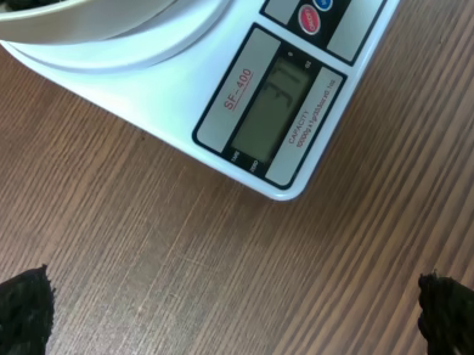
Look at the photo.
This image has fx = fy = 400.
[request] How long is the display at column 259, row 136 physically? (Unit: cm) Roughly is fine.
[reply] 5 cm
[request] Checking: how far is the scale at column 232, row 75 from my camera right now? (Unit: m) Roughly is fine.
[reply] 0.20 m
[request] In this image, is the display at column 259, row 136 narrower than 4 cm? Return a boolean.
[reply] true
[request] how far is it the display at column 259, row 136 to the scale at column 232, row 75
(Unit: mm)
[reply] 33 mm
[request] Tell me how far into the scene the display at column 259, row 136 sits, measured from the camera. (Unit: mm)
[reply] 197 mm
